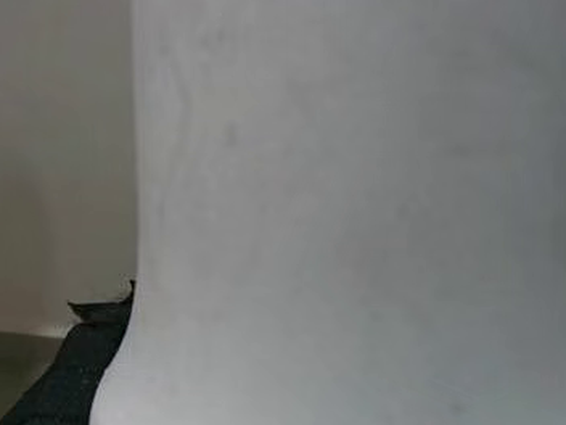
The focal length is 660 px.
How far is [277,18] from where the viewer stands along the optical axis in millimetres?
58

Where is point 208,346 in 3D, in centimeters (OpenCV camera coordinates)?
(-0.7, 1.2, 5.8)

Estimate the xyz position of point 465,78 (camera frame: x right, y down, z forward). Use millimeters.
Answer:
(16, -11, 57)

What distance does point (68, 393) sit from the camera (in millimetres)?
69

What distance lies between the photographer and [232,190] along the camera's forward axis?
0.060 meters

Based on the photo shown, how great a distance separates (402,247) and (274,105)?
17 mm

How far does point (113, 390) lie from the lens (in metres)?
0.063

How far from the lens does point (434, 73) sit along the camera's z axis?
0.186 ft

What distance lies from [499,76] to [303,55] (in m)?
0.017

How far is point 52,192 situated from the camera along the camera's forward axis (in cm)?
84.4

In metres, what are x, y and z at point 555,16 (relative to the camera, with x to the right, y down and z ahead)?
(0.024, -0.017, 0.058)

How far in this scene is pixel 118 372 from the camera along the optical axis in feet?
0.211

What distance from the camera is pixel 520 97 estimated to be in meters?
0.058

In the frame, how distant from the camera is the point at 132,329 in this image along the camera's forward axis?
0.065 m

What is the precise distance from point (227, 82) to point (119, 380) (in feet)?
0.099
